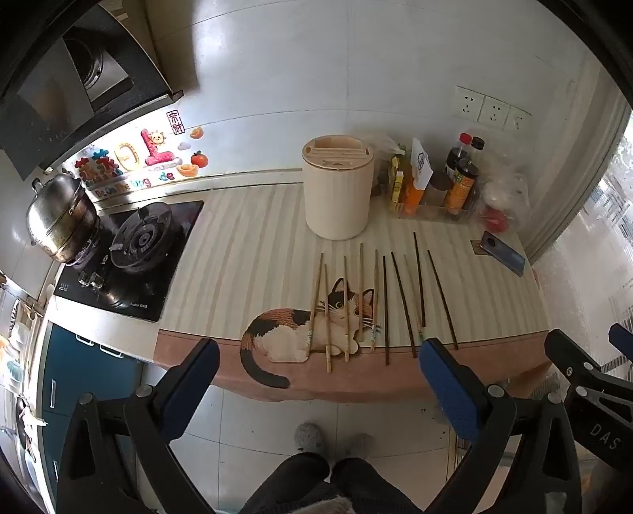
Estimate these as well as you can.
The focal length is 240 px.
Depth to the gas stove, please. Reply in plain English.
From where the picture was taken, the gas stove is about 48.6 cm away.
Let's figure out how wide the cream cylindrical utensil holder is. Reply in plain English.
In reality, the cream cylindrical utensil holder is 14.5 cm wide.
Estimate how far from the lens the cream cylindrical utensil holder is. Reply in plain English.
The camera sees the cream cylindrical utensil holder at a depth of 43.7 cm.
Between the cream cylindrical utensil holder @ x=337, y=186 and the gas stove @ x=135, y=245, what's the distance? Reply in plain English.
Going straight from the cream cylindrical utensil holder to the gas stove covers 55.3 cm.
